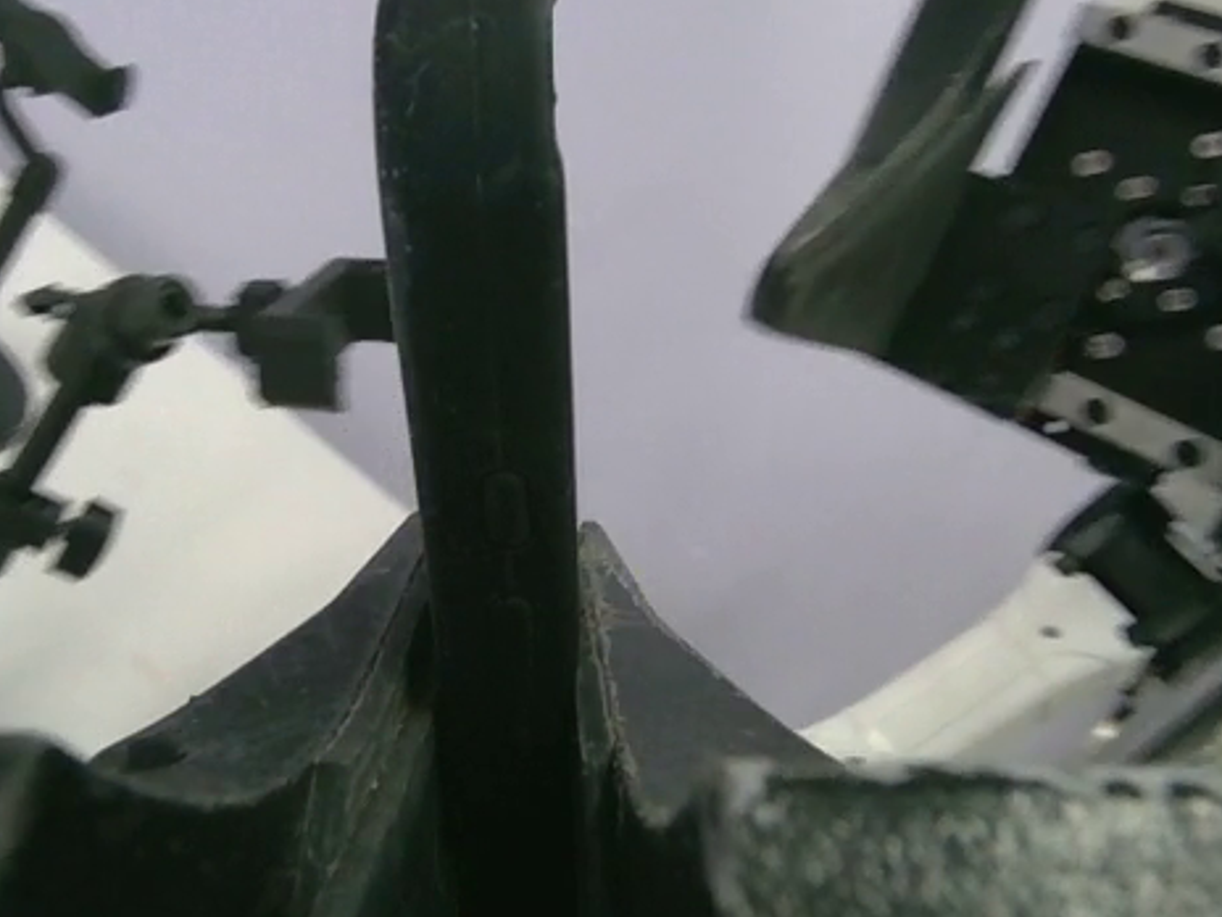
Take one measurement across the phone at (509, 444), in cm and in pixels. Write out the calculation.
Physical size ≈ 1.1 cm
Edge pixels: (411, 449), (572, 442)
Apparent size = sqrt((572 - 411)^2 + (449 - 442)^2) = 161 px
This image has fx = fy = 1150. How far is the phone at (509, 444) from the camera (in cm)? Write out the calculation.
Depth = focal length * physical size / apparent size = 1150 * 1.1 / 161 = 7.9 cm
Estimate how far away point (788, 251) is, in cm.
19.7
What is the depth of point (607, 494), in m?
0.857
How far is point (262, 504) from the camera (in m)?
0.734
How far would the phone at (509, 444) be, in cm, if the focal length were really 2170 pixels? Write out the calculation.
Depth = focal length * physical size / apparent size = 2170 * 1.1 / 161 = 14.8 cm
